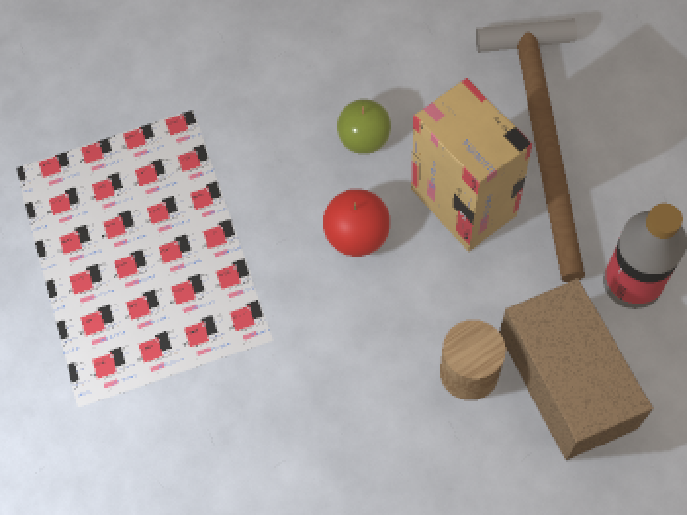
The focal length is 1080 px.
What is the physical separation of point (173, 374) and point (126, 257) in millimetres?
146

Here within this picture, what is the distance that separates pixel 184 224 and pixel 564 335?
1.383 ft

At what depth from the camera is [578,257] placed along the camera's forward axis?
1.112m

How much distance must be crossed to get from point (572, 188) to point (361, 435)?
1.154 ft

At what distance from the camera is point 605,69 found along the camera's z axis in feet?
4.034

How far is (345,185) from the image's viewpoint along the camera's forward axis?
118.4 cm

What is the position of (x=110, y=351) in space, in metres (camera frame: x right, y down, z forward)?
(-0.242, 0.097, 1.117)

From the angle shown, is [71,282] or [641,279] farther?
[71,282]

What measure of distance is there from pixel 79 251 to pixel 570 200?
1.740 ft

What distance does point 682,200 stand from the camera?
115.9 cm

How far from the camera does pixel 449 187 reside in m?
1.076

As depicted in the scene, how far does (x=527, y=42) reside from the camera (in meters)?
1.219

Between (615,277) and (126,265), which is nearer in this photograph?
(615,277)

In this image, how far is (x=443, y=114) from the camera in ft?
3.402

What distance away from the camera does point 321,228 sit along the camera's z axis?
1164 mm

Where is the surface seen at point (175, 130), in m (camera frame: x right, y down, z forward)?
(-0.190, -0.144, 1.222)
